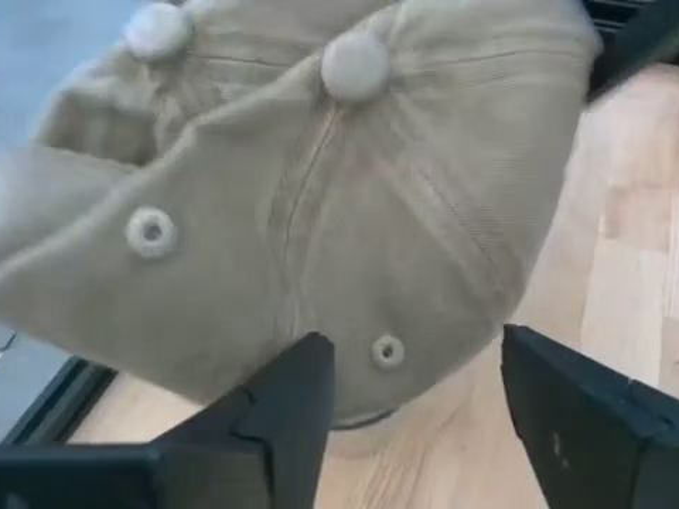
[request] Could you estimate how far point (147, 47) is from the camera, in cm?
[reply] About 11.9 centimeters.
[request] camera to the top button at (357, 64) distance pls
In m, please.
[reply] About 0.105 meters.
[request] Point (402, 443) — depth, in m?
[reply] About 0.247 meters.
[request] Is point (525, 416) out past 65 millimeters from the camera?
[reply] Yes.
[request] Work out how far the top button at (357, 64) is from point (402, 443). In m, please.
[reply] About 0.206 meters.
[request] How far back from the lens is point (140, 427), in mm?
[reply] About 266 millimeters.
